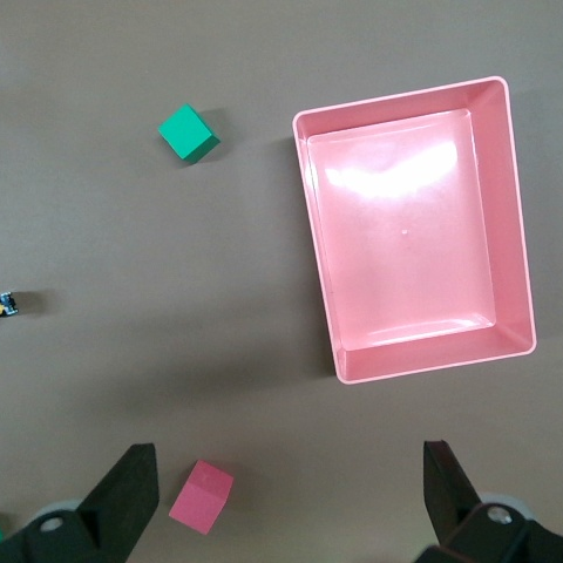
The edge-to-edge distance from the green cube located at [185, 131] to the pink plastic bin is 103 millimeters.
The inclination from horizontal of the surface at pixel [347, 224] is 0 deg.
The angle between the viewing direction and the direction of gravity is 10 deg.
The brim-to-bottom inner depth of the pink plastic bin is 85 millimeters.
